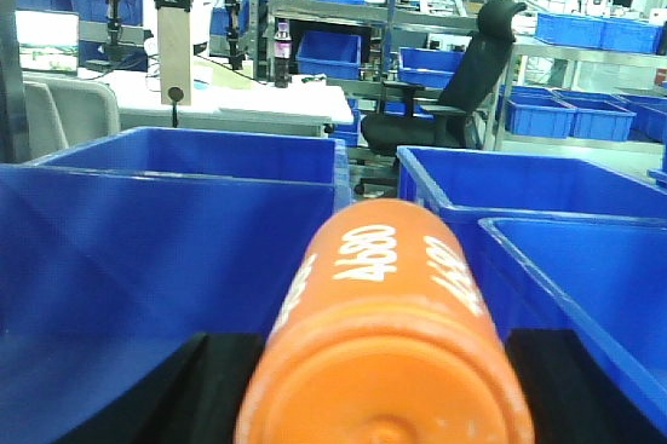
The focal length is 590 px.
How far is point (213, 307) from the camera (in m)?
0.620
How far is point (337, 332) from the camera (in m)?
0.093
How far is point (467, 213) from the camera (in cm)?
59.9
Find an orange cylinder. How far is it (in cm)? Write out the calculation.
Position in the image: (385, 419)
Edge pixels: (260, 357), (507, 357)
Span in pixels = 507 − 260 = 247 px
True span ≈ 4.0 cm
Distance from the camera = focal length × true span / span in pixels = 590 × 4.0 / 247 = 9.6 cm
